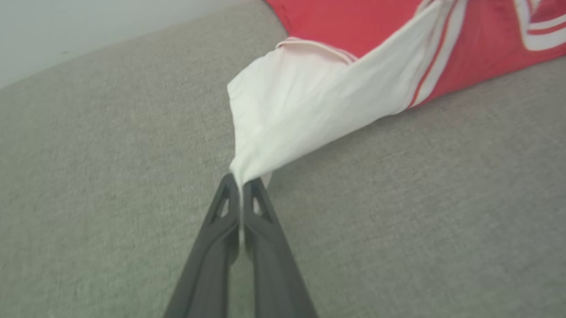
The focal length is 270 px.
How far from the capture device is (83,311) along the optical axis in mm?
123

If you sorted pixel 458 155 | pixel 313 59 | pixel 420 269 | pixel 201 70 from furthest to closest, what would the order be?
pixel 201 70, pixel 313 59, pixel 458 155, pixel 420 269

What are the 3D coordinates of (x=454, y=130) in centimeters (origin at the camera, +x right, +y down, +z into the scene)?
(9.9, -1.7, 16.6)

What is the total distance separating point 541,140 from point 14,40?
60.1 cm

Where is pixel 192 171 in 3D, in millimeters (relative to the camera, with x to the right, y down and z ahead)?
(-56, 7, 162)

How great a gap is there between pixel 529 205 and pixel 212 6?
45.7 centimetres

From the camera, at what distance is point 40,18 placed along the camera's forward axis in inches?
13.53

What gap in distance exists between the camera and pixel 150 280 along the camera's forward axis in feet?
0.426

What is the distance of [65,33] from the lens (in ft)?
1.221

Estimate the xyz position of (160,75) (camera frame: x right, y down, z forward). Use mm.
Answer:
(-105, -72, 222)

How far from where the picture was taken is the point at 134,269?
13.3cm

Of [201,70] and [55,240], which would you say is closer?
[55,240]

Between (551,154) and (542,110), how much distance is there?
3.2 cm

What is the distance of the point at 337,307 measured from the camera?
0.121 m

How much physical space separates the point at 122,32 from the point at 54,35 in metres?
0.099

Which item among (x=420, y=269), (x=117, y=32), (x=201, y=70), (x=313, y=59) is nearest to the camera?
(x=420, y=269)

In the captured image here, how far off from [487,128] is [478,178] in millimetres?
36

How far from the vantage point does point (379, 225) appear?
139 millimetres

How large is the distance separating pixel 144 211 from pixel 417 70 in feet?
0.579

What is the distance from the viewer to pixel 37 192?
6.46 inches

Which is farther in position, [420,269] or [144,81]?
[144,81]

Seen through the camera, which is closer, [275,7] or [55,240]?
[55,240]

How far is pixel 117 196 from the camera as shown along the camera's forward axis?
157 millimetres
